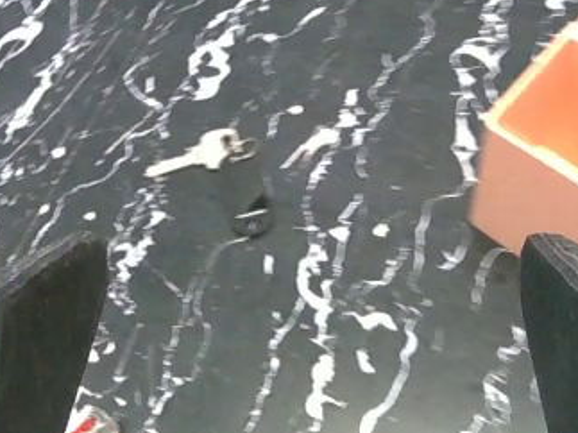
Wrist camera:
please estimate depth for point [237, 271]
I need it in centimeters. Roughly is fine. Say it as you would aloud.
Answer: Thirty-six centimetres
is the camera less than 30 centimetres away from point [63, 267]
Answer yes or no.
Answer: Yes
point [442, 254] or point [457, 33] nearer to camera
Answer: Point [442, 254]
So how far is point [63, 267] from point [398, 149]? I need it in centimeters. Roughly is fine. Say it as you would aloud.
Answer: Twenty-seven centimetres
I'm wondering how far point [194, 169] is from point [237, 271]. I need it in centimeters. Roughly is fine. Say it as you would aloud.
Answer: Seven centimetres
